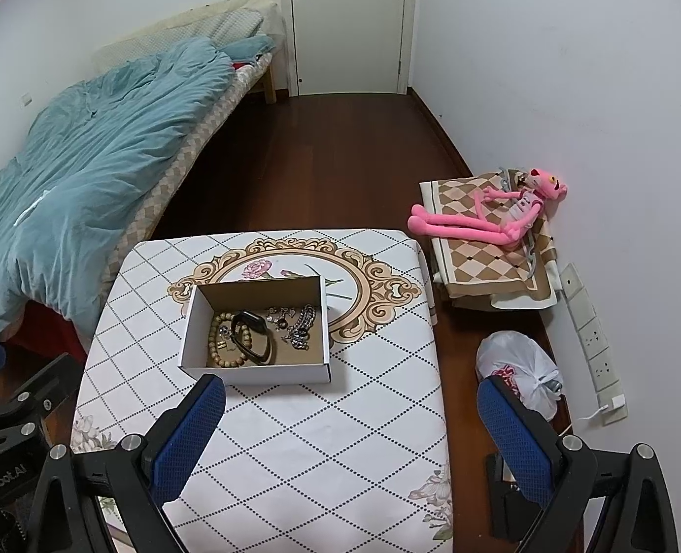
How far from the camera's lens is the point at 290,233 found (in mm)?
528

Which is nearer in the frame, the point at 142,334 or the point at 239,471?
the point at 239,471

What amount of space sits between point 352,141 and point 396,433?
1.611m

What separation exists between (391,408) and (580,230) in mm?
681

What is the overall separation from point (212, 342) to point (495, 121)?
47.34 inches

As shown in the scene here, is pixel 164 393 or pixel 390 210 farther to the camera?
pixel 390 210

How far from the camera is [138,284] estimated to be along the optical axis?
1.545 ft

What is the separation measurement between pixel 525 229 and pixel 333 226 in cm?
71.9

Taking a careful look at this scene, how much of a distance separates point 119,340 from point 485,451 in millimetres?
880

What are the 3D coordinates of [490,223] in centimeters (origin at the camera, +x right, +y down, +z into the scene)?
(45.0, -16.5, 83.0)

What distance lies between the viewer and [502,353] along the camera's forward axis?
708mm

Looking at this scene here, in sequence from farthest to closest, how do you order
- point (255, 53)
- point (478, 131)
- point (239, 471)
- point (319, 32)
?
point (319, 32) → point (255, 53) → point (478, 131) → point (239, 471)

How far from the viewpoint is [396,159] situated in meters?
1.496

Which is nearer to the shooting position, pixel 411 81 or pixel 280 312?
pixel 280 312

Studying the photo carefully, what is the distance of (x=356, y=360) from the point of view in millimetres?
388

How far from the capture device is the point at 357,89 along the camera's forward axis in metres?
2.089

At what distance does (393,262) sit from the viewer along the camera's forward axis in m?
0.485

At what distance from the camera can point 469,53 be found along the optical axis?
1024mm

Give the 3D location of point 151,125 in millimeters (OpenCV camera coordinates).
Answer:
(-526, -424, 646)

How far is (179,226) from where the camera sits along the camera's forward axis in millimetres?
1224

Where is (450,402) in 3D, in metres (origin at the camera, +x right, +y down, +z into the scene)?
(0.302, 0.346, 0.748)

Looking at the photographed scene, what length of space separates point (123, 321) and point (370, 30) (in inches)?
90.80

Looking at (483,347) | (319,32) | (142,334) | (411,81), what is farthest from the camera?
(411,81)
